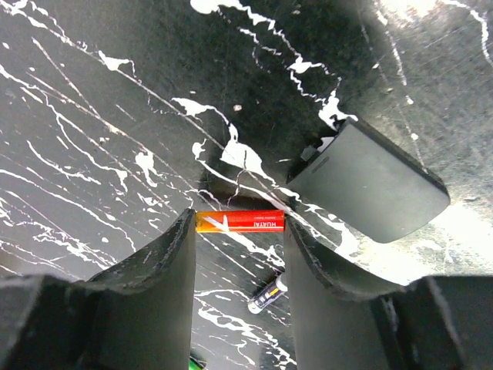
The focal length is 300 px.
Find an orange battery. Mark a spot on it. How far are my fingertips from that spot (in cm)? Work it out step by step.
Where the fingertips would meet: at (245, 227), depth ≈ 14.9 cm
Orange battery: at (235, 221), depth ≈ 13.9 cm
Forward = object depth - fingertip depth = 13.9 - 14.9 = -1.0 cm
Right of the fingertips ≈ -0.5 cm
Down from the fingertips ≈ -0.4 cm
Distance = √(forward² + right² + down²) = √((-1.0)² + (-0.5)² + (-0.4)²) = 1.2 cm
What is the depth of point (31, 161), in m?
0.161
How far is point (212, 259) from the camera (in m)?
0.185
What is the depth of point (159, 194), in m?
0.158
